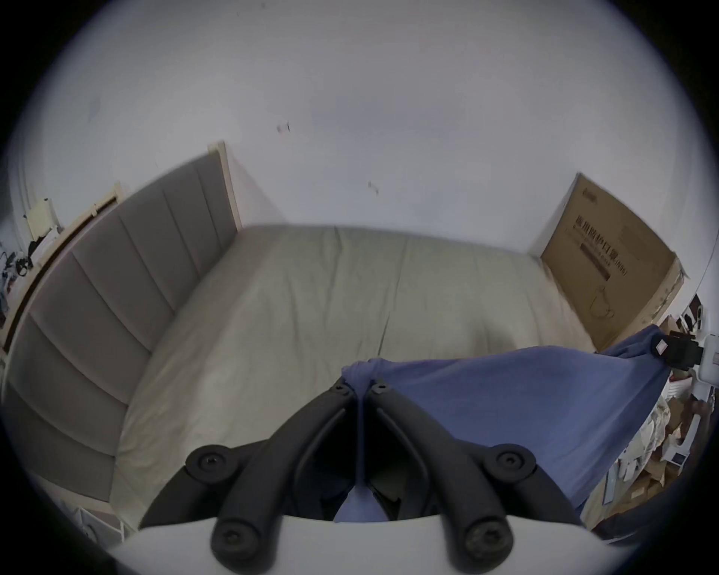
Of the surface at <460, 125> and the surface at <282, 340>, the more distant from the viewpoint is the surface at <460, 125>.
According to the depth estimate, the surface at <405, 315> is 0.537m from the camera.
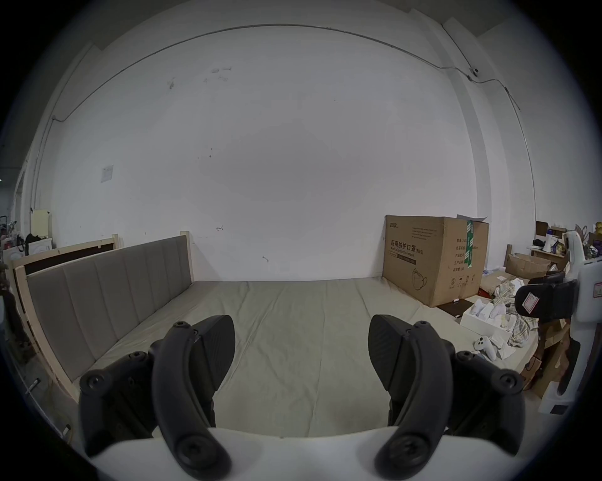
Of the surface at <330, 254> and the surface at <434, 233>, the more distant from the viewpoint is the surface at <330, 254>.
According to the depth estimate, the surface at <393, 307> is 0.810m from the camera.
